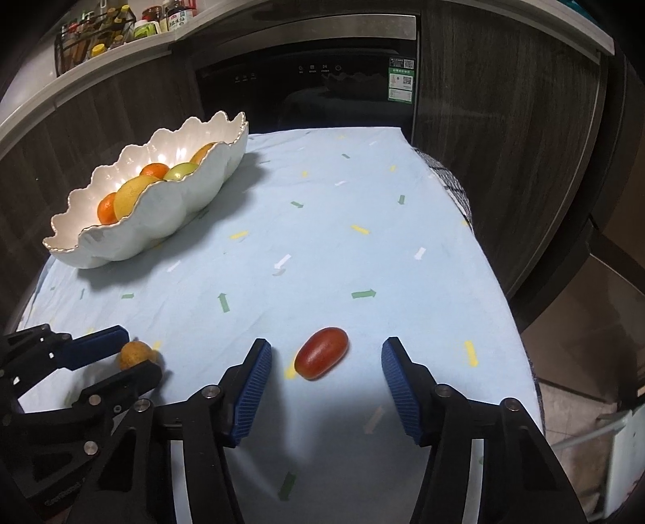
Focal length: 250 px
Input: How wide is the red oval tomato from the gripper's point of view?
Output: About 1.8 centimetres, judging by the image.
Input: What's the real length of the red oval tomato, longest dimension?
Output: Estimated 3.1 centimetres.
Input: What's the z-distance of the tablecloth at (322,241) from the camera?
Output: The camera is 17.9 centimetres from the tablecloth.
